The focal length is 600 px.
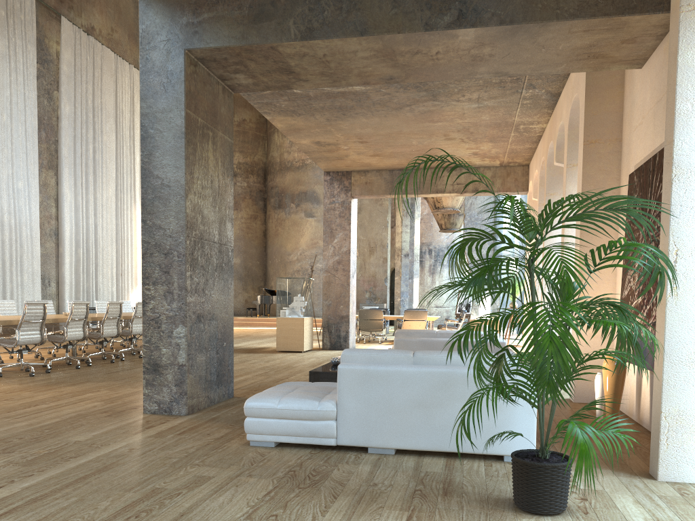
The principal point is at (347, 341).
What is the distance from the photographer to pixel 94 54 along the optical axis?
17.5 m

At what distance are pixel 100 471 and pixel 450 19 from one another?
4.28 metres

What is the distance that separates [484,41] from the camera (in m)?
5.02

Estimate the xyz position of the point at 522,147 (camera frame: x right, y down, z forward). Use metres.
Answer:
(3.14, -3.46, 10.66)

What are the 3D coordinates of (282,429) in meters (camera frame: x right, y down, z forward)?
(-0.46, 0.64, 4.28)

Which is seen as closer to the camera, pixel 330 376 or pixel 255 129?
pixel 330 376

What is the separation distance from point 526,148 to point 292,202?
17375 millimetres

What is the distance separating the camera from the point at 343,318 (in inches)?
511

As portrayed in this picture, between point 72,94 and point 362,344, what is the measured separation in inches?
425

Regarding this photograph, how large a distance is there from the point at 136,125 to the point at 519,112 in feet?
49.5

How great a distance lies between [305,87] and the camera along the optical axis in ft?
20.1

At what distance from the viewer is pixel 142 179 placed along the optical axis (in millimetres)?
5409

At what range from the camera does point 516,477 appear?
306cm

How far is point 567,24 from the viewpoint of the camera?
185 inches

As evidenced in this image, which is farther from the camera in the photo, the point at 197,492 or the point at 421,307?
the point at 421,307

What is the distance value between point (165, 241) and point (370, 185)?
7.95 meters

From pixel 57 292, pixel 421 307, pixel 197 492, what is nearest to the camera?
pixel 197 492

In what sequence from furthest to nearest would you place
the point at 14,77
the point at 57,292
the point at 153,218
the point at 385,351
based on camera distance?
the point at 57,292 → the point at 14,77 → the point at 153,218 → the point at 385,351

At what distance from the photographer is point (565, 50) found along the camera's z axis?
5.18 meters

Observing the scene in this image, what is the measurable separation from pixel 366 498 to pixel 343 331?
387 inches

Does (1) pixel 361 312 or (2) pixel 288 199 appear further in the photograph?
(2) pixel 288 199

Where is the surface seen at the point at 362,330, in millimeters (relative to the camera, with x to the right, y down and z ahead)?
(389, -283, 15195)

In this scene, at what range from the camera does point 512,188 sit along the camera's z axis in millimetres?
12114
